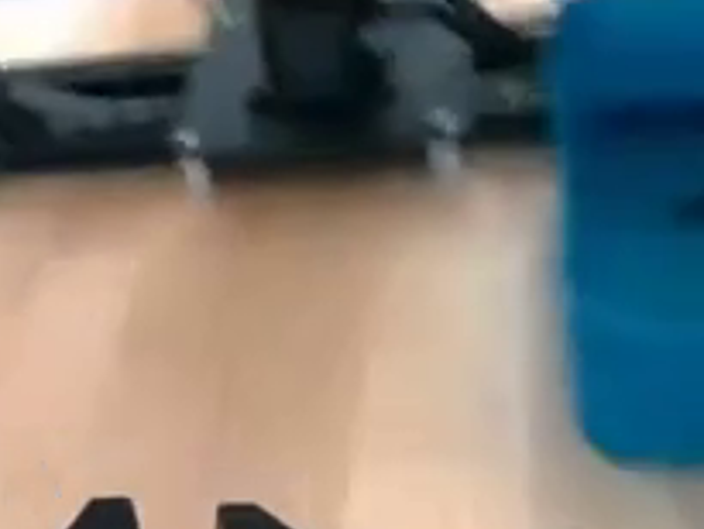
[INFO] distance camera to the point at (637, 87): 470 mm
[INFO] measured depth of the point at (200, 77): 523 mm
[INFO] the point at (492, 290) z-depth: 431 mm
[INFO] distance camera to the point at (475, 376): 399 mm
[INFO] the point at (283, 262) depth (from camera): 456 mm
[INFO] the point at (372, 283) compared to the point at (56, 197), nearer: The point at (372, 283)
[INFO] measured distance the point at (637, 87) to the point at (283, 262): 149 mm
